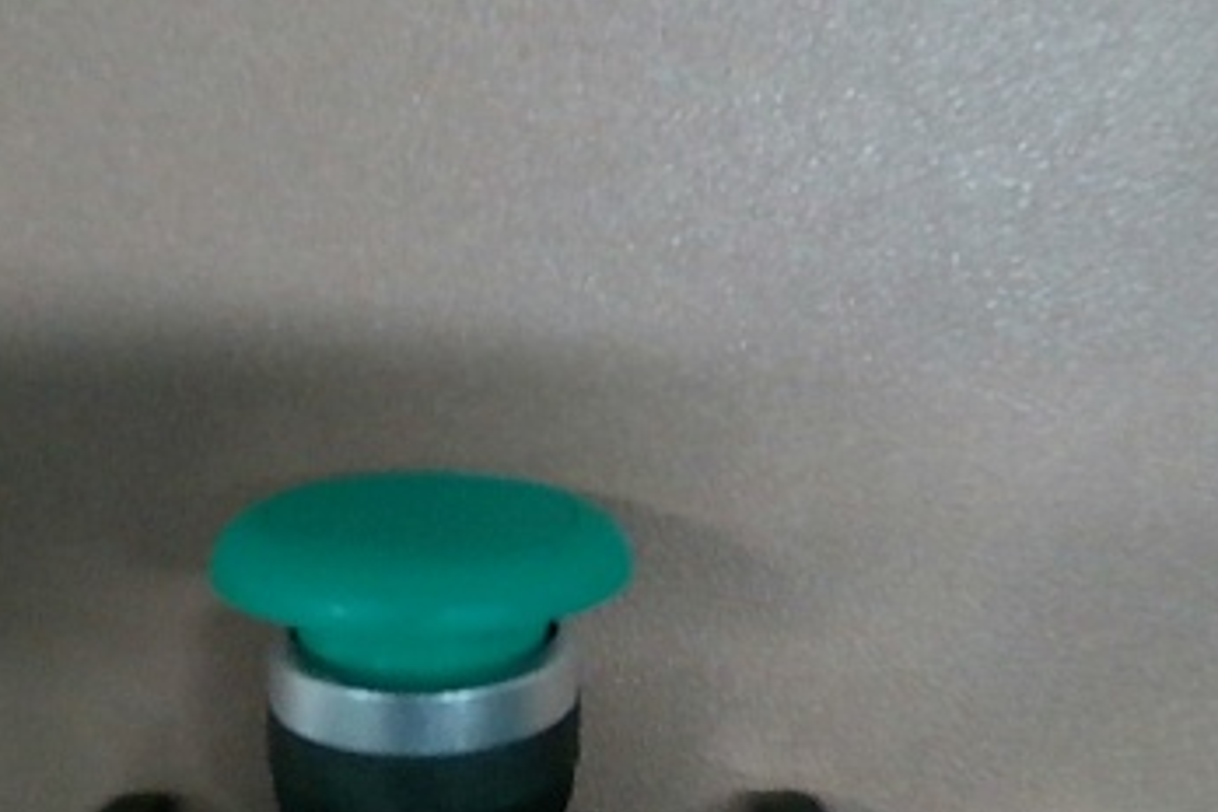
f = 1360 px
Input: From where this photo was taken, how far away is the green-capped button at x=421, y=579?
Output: The green-capped button at x=421, y=579 lies at roughly 11.2cm from the camera.
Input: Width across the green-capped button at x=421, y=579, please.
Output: The true width of the green-capped button at x=421, y=579 is 3.6cm.
